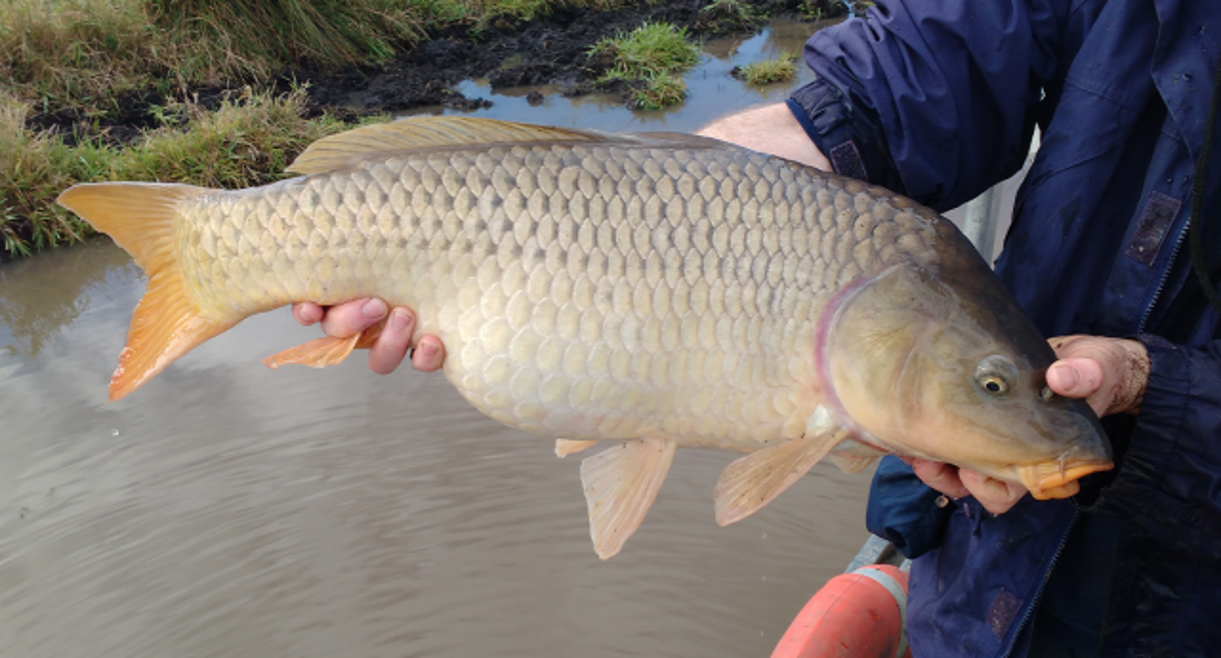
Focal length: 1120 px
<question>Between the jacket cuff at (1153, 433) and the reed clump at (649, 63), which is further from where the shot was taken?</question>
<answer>reed clump</answer>
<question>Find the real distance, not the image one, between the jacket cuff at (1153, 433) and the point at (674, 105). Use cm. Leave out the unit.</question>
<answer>243.6</answer>
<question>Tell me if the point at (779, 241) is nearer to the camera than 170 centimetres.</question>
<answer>Yes.</answer>
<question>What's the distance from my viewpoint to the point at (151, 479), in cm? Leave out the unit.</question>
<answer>156.4</answer>
